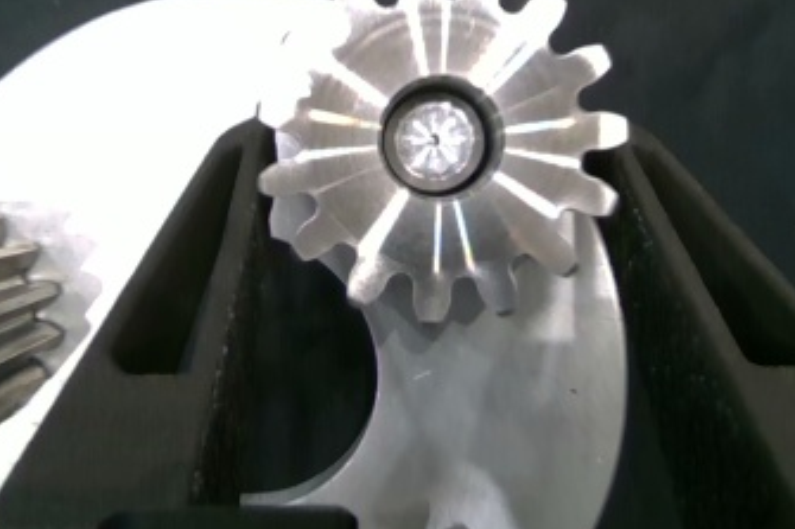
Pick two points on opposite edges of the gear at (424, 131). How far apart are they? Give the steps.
Actual size ≈ 4.1 cm
Endpoints: (311, 86), (613, 206)
Size in the image = √((613 − 311)² + (206 − 86)²) = 325 px
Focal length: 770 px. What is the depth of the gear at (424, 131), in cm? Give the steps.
Depth = focal length × actual size / size in the image = 770 × 4.1 / 325 = 9.7 cm
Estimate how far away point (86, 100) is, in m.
0.14
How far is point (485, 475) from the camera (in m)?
0.13
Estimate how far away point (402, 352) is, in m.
0.14
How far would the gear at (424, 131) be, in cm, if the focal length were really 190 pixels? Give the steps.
Depth = focal length × actual size / size in the image = 190 × 4.1 / 325 = 2.4 cm
